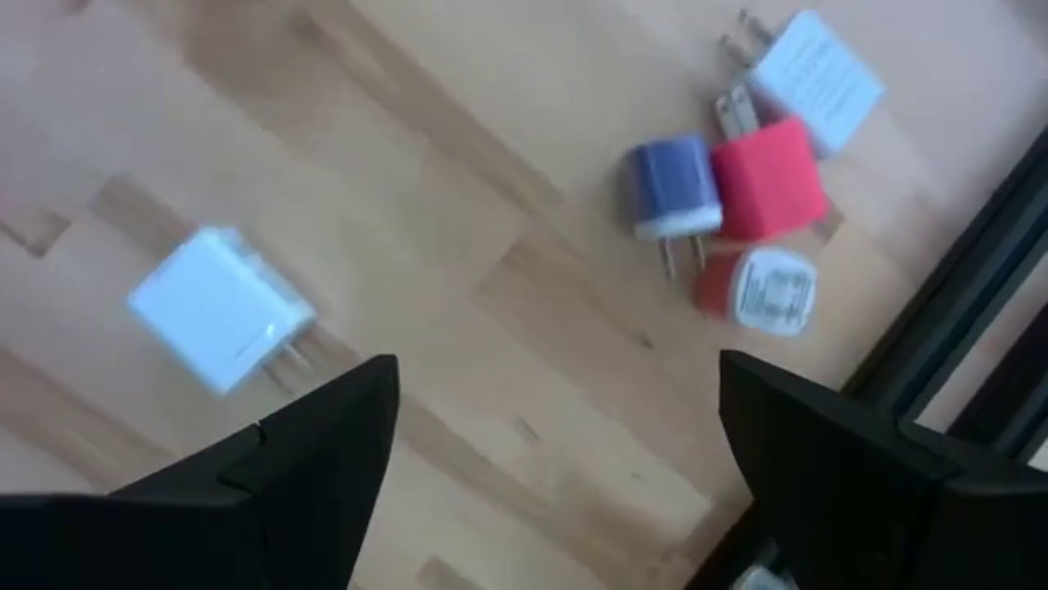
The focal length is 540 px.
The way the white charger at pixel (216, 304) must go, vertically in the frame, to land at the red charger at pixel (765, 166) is up.
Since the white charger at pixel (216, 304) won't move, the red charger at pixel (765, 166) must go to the left in the image to meet it.
